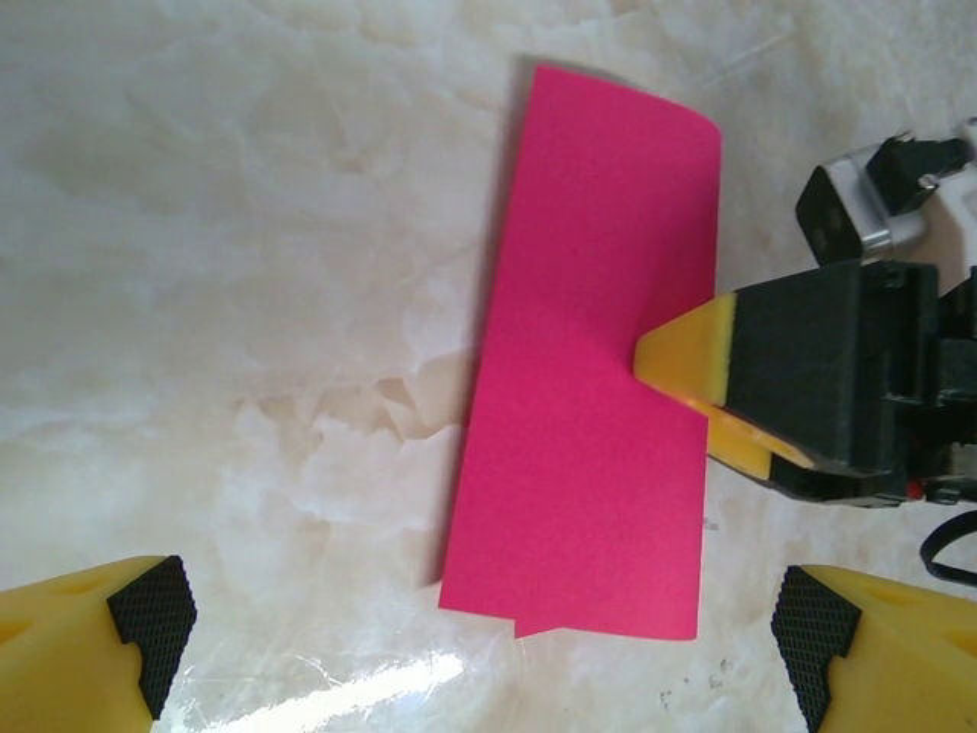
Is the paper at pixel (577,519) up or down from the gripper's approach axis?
down
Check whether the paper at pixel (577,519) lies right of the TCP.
yes
